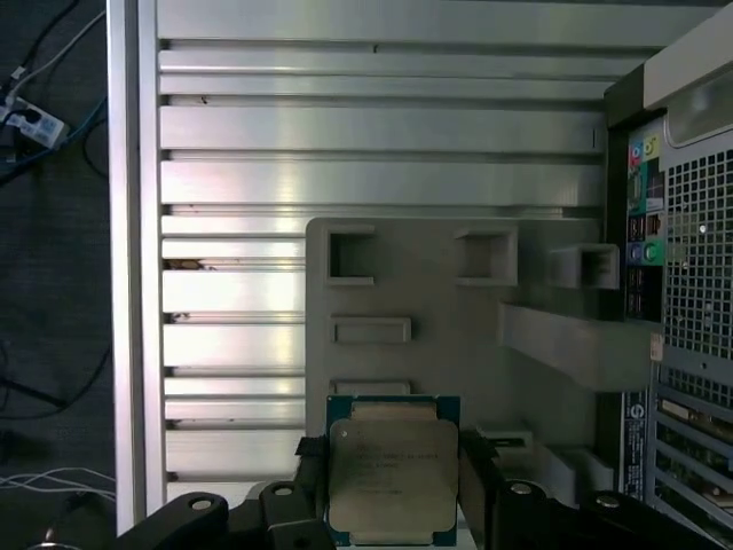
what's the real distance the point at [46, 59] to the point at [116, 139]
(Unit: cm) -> 107.6
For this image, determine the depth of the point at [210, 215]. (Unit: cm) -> 33.0
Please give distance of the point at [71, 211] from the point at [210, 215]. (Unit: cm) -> 100.4
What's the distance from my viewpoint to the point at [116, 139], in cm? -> 32.5
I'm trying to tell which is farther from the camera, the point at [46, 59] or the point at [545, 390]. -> point at [46, 59]
